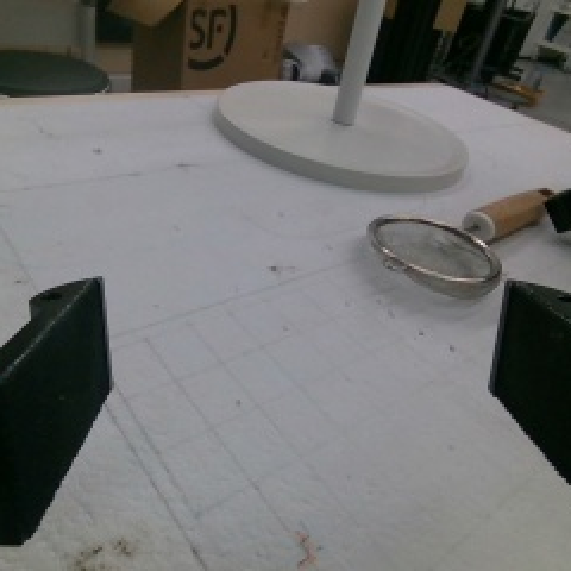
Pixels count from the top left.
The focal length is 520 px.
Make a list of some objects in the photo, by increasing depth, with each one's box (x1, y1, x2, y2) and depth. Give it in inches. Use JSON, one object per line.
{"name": "metal mesh strainer", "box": [369, 214, 502, 297], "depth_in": 11.9}
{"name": "white round stand", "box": [214, 81, 469, 190], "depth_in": 16.0}
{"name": "cardboard box", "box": [107, 0, 288, 90], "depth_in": 64.2}

